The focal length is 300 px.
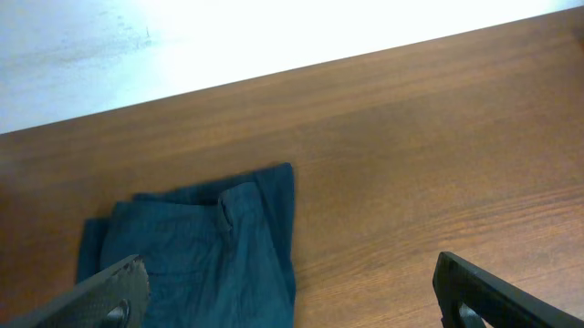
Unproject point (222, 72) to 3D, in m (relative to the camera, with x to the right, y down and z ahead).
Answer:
(-0.140, -0.185, 0.588)

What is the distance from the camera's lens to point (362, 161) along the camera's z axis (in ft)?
1.626

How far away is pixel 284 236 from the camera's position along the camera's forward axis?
0.422 metres

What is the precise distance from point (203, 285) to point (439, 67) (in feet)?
1.933

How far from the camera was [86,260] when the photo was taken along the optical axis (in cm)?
42.5

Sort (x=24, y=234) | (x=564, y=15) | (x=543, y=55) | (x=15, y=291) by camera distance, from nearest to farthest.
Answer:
(x=15, y=291) < (x=24, y=234) < (x=543, y=55) < (x=564, y=15)

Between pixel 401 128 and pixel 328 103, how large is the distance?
142 mm

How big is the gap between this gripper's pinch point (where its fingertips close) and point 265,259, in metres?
0.273

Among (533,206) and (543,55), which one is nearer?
(533,206)

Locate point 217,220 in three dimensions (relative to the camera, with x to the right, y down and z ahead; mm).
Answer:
(-101, 75, 398)

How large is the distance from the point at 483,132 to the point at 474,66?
0.562 feet

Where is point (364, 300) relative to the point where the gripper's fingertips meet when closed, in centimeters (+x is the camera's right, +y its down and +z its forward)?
(9.5, 14.3, 28.9)

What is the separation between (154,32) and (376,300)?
53.2 cm

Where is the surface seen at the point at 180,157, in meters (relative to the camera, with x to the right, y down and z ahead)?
(-0.197, -0.014, 0.520)

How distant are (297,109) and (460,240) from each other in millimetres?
344

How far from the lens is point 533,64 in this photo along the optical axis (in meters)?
0.595

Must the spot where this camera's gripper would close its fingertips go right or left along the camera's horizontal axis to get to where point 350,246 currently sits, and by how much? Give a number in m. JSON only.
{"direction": "right", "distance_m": 0.084}

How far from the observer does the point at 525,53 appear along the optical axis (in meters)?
0.614

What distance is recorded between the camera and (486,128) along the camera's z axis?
1.695 feet

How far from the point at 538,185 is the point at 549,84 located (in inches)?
9.63

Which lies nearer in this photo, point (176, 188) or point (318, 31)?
point (176, 188)

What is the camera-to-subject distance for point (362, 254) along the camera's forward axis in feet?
1.363

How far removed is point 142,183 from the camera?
49.6cm

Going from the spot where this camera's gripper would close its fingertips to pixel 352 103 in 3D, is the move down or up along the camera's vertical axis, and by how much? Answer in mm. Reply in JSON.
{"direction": "up", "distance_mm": 151}

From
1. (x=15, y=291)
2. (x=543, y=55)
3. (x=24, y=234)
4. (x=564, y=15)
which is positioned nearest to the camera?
(x=15, y=291)

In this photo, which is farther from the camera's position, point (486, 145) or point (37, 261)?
point (486, 145)

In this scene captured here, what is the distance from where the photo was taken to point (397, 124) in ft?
1.746
